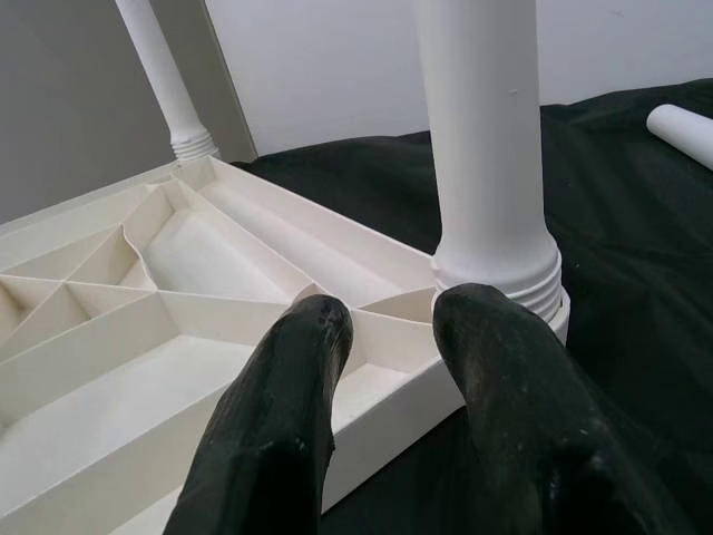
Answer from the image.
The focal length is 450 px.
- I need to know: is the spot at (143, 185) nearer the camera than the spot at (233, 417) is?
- no
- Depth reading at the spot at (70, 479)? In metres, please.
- It's about 0.149 m away.
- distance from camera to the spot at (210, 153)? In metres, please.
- The depth is 0.549 m.
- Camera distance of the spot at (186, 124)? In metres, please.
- Its depth is about 0.541 m.
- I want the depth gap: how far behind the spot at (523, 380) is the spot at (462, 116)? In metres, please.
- About 0.080 m.
